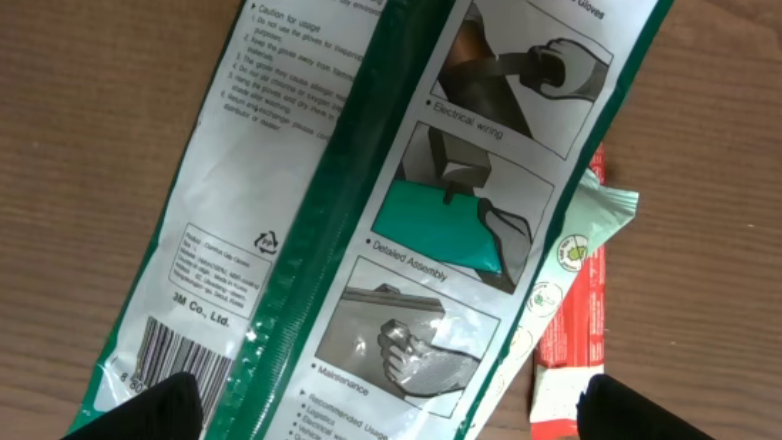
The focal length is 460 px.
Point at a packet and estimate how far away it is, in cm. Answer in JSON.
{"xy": [289, 294], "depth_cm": 15.6}
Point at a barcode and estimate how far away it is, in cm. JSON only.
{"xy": [173, 355], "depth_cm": 16.5}
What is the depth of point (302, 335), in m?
0.157
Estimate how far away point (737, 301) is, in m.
0.196
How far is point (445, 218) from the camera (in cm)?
14.7
